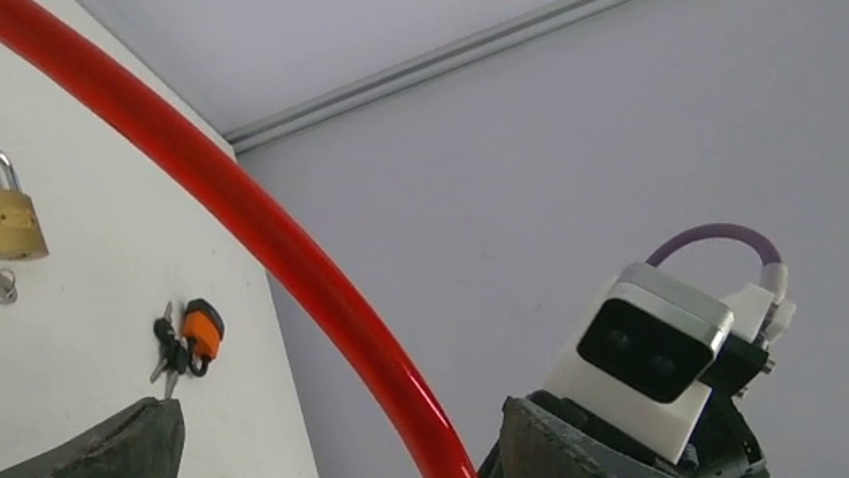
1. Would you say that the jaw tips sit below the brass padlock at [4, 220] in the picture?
Yes.
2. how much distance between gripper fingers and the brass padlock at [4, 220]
0.304 m.
